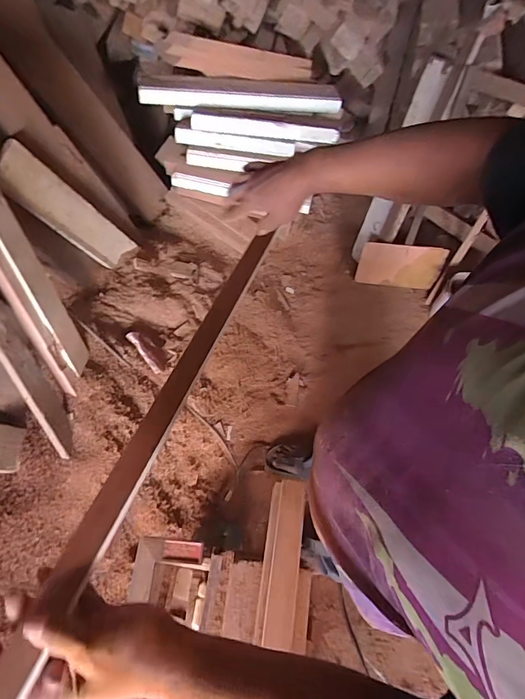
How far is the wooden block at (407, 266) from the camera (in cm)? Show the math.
Endpoints: (358, 261), (440, 270)
Physical size ≈ 33.5 cm
Size in the image = √((440 − 358)² + (270 − 261)²) = 82 px
Focal length ≈ 390 px
Depth = focal length × physical size / size in the image = 390 × 33.5 / 82 = 159.3 cm
